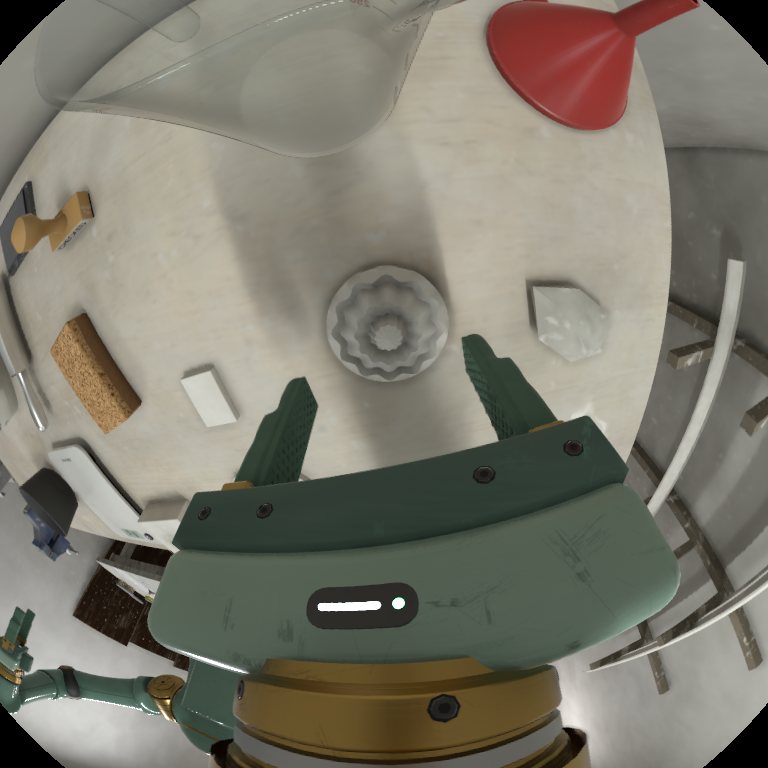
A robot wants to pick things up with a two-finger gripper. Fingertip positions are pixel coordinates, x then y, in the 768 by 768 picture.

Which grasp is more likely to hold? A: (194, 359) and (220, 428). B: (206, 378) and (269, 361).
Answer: A

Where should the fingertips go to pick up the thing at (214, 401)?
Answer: [[189, 402], [238, 389]]

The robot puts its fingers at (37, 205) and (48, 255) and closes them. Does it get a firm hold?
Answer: Yes

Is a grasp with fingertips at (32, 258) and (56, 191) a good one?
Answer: Yes

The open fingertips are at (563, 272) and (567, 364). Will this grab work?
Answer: Yes

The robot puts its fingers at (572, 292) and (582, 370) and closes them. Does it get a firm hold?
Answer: No

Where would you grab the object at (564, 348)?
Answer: [[557, 368], [573, 271]]

